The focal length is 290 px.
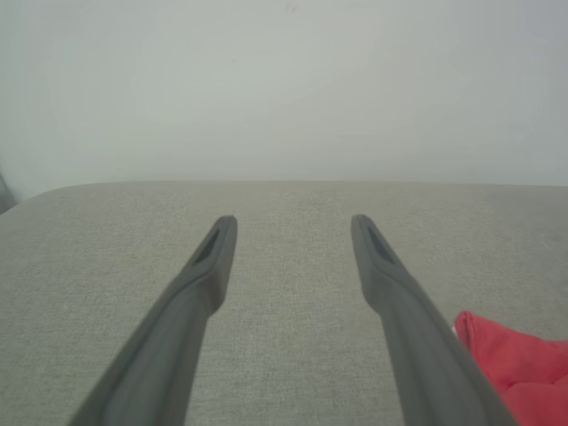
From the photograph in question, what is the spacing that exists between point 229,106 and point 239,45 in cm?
11.3

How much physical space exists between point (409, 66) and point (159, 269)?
0.562 meters

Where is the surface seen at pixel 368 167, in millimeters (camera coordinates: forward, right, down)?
(653, 195, -106)

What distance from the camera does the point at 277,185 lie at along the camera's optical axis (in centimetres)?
44.4

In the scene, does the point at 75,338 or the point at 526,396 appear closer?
the point at 526,396

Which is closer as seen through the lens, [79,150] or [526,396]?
[526,396]

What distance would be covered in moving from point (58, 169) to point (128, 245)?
52.1 centimetres

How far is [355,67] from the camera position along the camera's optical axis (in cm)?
54.5

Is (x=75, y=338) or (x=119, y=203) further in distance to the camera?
(x=119, y=203)

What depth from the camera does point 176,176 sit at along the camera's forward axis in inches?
26.77

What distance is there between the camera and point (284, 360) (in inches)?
8.17

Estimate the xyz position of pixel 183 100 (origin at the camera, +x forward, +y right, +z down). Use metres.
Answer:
(0.587, -0.200, -0.225)

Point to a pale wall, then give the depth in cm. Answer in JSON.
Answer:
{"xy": [306, 89], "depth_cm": 56.8}

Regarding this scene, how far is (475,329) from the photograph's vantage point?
0.183m

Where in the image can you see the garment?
(549, 379)

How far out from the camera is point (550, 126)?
0.597 meters

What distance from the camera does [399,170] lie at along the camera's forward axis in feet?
2.158

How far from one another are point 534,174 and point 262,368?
81.1 cm

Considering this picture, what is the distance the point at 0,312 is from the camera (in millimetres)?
244
